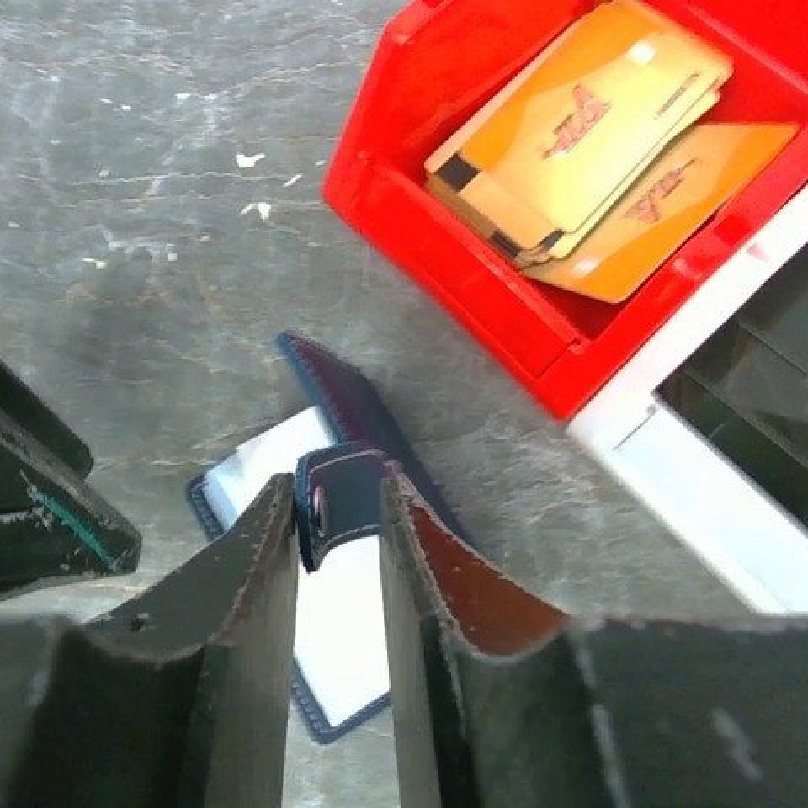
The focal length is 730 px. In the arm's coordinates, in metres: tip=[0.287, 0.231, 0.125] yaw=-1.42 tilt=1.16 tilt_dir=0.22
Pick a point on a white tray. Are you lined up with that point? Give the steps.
White tray: pixel (714, 507)
Spot straight below the gripper: (338, 487)
Offset right in the image: about 0.099 m
Offset up in the image: about 0.004 m
Image right, in the arm's axes = (cos(yaw), sin(yaw)) = (cos(-1.42), sin(-1.42)) = (0.150, -0.989)
Image up, in the arm's axes = (-sin(yaw), cos(yaw)) = (0.989, 0.150)
Move = offset right * image right + offset up * image up = 0.099 * (0.150, -0.989) + 0.004 * (0.989, 0.150) = (0.019, -0.097) m
Goal = tip + move = (0.287, 0.231) + (0.019, -0.097) = (0.306, 0.134) m
Length of the move = sqrt(0.019^2 + (-0.097)^2) = 0.099 m
Lined up (within 0.02 m)? 0.099 >= 0.02, so no
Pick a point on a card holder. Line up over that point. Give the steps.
Card holder: pixel (325, 640)
Spot straight below the gripper: (338, 487)
Offset right in the image: about -0.022 m
Offset up in the image: about -0.035 m
Image right, in the arm's axes = (cos(yaw), sin(yaw)) = (cos(-1.42), sin(-1.42)) = (0.150, -0.989)
Image up, in the arm's axes = (-sin(yaw), cos(yaw)) = (0.989, 0.150)
Move = offset right * image right + offset up * image up = -0.022 * (0.150, -0.989) + (-0.035) * (0.989, 0.150) = (-0.038, 0.017) m
Goal = tip + move = (0.287, 0.231) + (-0.038, 0.017) = (0.249, 0.248) m
Length of the move = sqrt((-0.038)^2 + 0.017^2) = 0.042 m
Lined up to begin with (within 0.02 m)? 0.042 >= 0.02, so no
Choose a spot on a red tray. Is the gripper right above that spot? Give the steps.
Red tray: pixel (446, 221)
Spot straight below the gripper: (338, 487)
Offset right in the image: about 0.025 m
Offset up in the image: about 0.097 m
Image right, in the arm's axes = (cos(yaw), sin(yaw)) = (cos(-1.42), sin(-1.42)) = (0.150, -0.989)
Image up, in the arm's axes = (-sin(yaw), cos(yaw)) = (0.989, 0.150)
Move = offset right * image right + offset up * image up = 0.025 * (0.150, -0.989) + 0.097 * (0.989, 0.150) = (0.100, -0.010) m
Goal = tip + move = (0.287, 0.231) + (0.100, -0.010) = (0.387, 0.221) m
Length of the move = sqrt(0.100^2 + (-0.010)^2) = 0.100 m
Lined up (within 0.02 m)? 0.100 >= 0.02, so no
